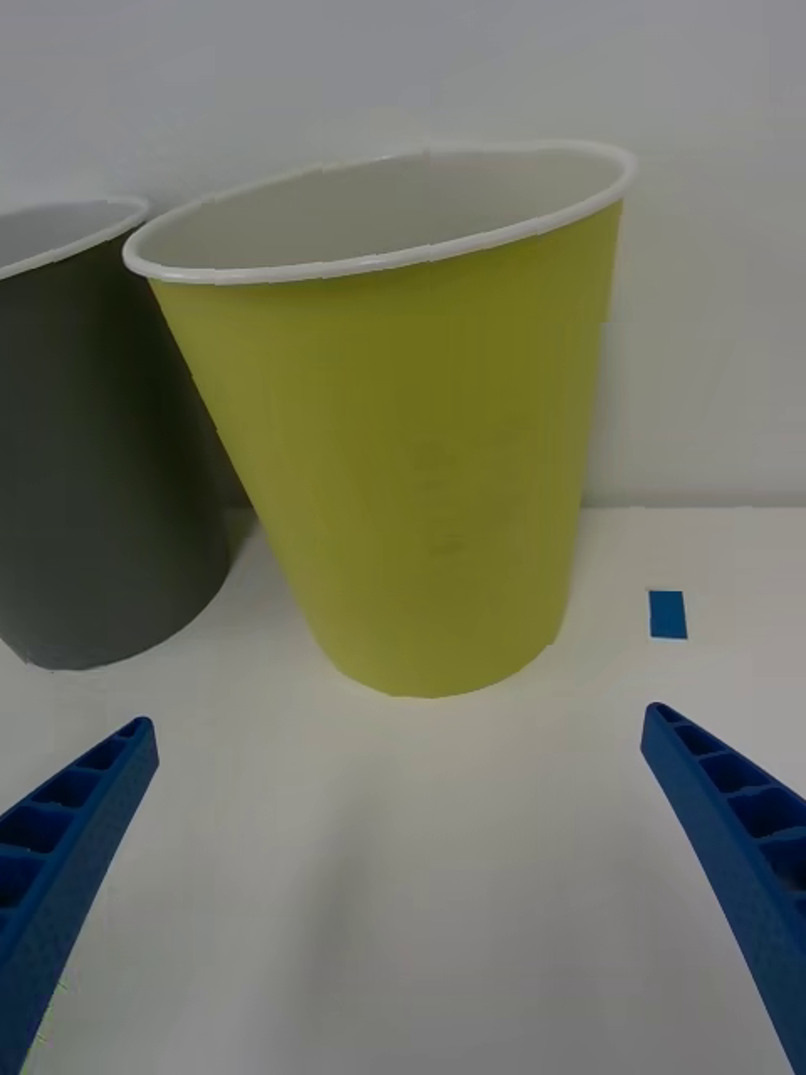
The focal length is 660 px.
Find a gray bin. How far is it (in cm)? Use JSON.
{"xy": [84, 454], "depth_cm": 32.8}
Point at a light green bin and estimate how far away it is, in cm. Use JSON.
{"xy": [422, 422], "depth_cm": 23.6}
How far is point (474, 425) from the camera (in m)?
0.241
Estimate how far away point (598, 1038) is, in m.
0.226
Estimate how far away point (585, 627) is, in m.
0.375
